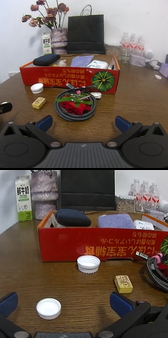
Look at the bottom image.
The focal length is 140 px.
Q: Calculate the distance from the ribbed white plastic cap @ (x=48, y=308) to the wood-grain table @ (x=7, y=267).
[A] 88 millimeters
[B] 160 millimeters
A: [B]
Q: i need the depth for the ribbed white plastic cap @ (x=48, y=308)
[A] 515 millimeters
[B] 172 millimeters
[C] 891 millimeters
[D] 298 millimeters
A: [B]
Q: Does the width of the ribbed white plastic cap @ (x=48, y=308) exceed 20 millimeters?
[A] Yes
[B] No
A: [A]
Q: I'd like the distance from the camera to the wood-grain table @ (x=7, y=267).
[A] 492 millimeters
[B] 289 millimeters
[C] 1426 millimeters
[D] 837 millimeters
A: [B]
